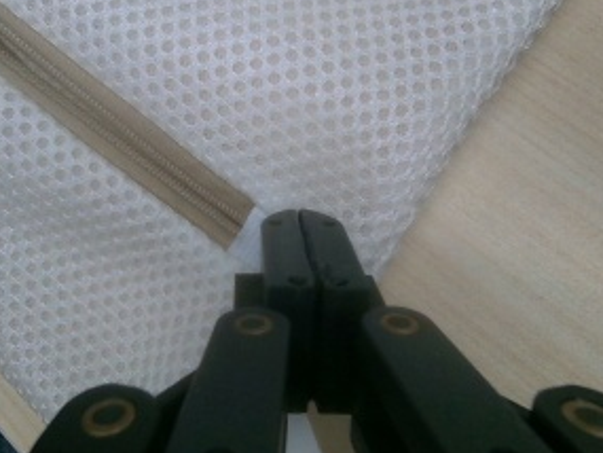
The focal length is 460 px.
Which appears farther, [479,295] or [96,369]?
[479,295]

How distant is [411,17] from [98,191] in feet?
0.275

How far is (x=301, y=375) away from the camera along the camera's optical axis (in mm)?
74

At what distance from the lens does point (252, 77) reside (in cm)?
9.6

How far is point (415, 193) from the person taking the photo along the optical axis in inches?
4.33

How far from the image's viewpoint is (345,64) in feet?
0.365

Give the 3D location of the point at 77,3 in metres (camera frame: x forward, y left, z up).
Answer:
(0.095, 0.049, 0.049)

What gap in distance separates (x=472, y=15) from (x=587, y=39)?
0.091ft

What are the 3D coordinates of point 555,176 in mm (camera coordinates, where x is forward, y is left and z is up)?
(113, -59, 12)

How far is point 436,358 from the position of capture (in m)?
0.062

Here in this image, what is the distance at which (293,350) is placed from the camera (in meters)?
0.072

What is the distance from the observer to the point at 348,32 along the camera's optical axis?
0.113m

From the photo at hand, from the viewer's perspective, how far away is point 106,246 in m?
0.094

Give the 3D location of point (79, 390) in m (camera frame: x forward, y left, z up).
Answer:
(0.092, 0.046, -0.034)

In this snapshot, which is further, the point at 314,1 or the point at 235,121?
the point at 314,1

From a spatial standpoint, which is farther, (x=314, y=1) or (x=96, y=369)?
(x=314, y=1)

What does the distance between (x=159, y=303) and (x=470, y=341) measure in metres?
0.071

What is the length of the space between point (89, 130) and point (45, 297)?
3.7 centimetres

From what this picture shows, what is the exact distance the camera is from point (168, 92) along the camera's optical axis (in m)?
0.096

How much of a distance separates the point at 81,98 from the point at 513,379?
11.5 centimetres
